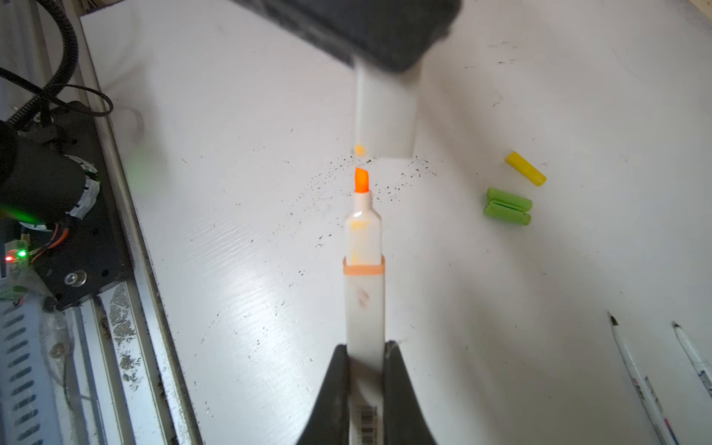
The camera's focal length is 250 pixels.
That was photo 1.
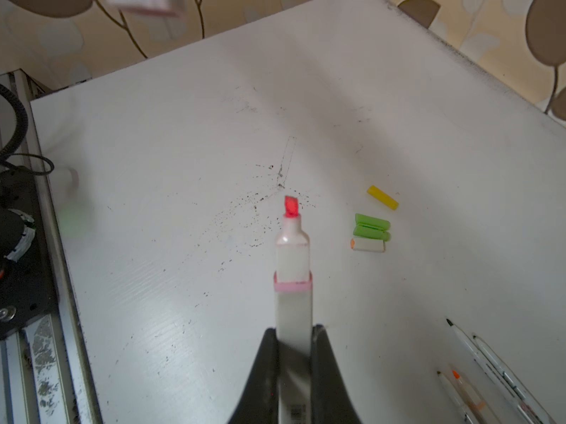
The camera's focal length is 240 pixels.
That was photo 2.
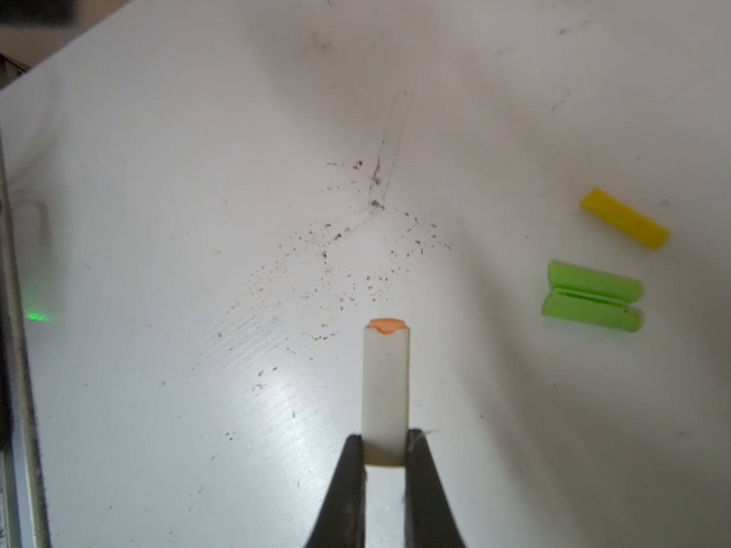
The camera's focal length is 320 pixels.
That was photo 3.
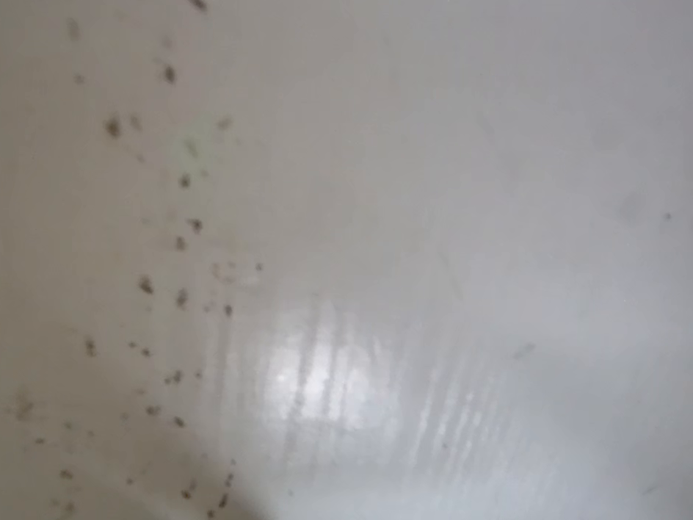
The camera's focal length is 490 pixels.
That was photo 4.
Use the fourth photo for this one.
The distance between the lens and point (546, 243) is 0.092 metres.
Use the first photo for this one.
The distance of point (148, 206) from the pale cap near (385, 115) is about 0.302 metres.
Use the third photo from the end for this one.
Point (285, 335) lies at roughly 0.084 metres from the camera.
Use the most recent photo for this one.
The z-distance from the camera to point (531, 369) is 0.100 metres.
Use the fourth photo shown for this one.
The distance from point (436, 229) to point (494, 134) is 0.015 metres.
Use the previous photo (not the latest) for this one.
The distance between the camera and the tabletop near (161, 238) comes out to 0.244 metres.
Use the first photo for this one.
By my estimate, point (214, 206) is 0.252 metres from the camera.
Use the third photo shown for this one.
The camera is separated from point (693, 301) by 0.151 metres.
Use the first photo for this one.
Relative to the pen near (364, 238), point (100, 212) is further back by 0.159 metres.
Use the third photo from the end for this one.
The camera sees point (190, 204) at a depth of 0.318 metres.
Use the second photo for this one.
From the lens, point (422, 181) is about 0.326 metres away.
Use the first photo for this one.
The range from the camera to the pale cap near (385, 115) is 0.051 metres.
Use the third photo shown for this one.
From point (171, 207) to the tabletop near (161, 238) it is 0.023 metres.
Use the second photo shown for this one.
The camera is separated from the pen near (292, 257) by 0.078 metres.
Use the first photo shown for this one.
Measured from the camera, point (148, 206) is 0.252 metres away.
